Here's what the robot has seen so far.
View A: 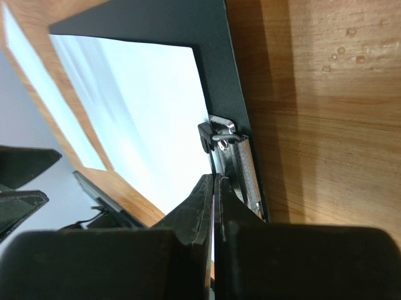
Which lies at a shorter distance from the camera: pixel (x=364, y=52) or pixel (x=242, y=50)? pixel (x=364, y=52)
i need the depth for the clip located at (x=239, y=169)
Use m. 0.139 meters
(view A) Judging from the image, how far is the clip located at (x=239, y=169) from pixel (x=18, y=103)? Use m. 0.802 meters
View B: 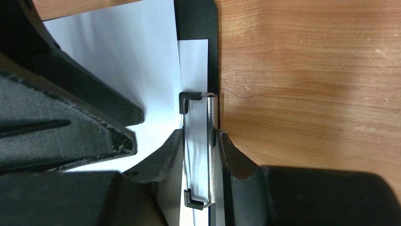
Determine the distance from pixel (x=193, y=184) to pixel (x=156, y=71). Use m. 0.096 meters
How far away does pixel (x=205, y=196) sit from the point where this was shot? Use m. 0.163 meters
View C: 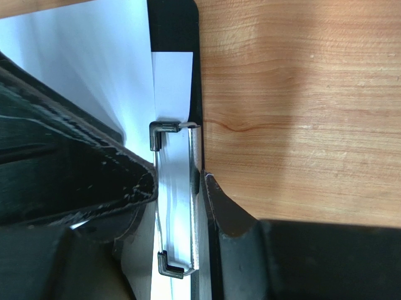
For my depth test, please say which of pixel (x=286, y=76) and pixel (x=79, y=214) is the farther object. pixel (x=286, y=76)
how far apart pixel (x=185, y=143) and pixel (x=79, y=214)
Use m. 0.074 meters
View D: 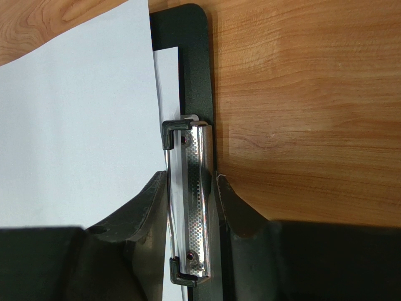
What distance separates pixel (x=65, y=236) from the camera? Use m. 0.035 meters
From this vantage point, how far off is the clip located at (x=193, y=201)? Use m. 0.156 meters
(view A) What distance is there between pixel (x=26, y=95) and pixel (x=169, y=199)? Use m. 0.658 meters
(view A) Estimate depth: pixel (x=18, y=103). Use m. 0.743 meters
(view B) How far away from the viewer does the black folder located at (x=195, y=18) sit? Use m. 0.139 meters
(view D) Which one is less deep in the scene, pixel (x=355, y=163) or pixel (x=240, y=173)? pixel (x=355, y=163)
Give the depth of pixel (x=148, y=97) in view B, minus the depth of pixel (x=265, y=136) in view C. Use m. 0.032 meters
